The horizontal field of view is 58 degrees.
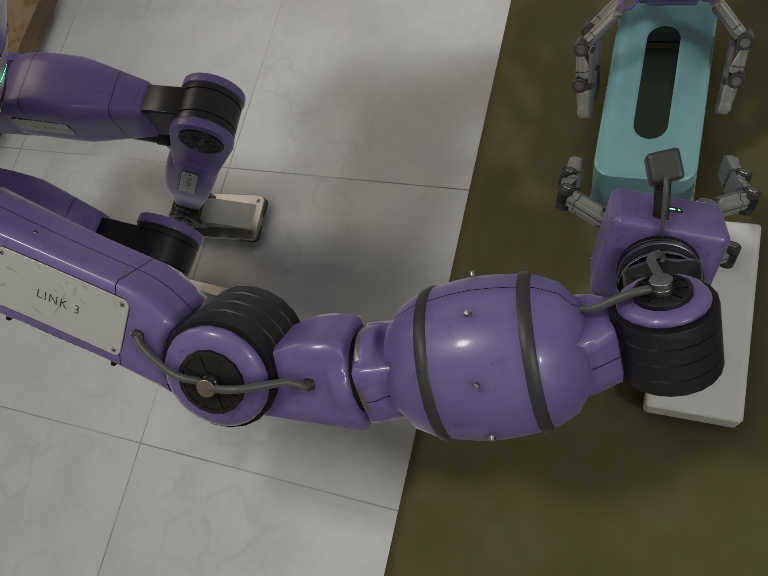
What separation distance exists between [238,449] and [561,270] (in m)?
0.775

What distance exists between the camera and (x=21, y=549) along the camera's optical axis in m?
1.351

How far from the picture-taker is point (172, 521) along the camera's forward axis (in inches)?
50.36

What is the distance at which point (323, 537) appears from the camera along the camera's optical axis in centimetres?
119.0

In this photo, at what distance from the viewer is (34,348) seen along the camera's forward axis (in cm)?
149.8

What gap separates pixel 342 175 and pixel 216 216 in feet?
0.890

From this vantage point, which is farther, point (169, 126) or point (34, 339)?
point (34, 339)

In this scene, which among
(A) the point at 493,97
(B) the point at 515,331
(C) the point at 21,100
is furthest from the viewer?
(C) the point at 21,100

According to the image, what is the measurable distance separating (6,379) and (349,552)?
2.823ft

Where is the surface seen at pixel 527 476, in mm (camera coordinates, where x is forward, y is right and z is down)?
(698, 145, 190)

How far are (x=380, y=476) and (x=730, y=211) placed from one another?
78.2 cm

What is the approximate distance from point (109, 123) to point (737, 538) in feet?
3.114

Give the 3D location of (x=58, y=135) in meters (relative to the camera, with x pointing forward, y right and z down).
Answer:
(1.066, -0.502, -0.235)

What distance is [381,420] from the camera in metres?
0.541

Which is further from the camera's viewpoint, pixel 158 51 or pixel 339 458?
pixel 158 51

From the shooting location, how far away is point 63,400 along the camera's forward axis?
4.704 feet

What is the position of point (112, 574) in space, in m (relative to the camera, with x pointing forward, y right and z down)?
(1.280, -0.503, 0.530)

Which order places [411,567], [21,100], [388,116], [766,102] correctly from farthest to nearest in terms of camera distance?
[388,116]
[21,100]
[766,102]
[411,567]

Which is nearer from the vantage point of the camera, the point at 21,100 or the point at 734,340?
the point at 734,340

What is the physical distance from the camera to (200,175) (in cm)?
113.4

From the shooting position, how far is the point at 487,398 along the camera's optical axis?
0.471 meters

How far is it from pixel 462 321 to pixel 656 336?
127 mm

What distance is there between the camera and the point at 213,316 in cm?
53.6
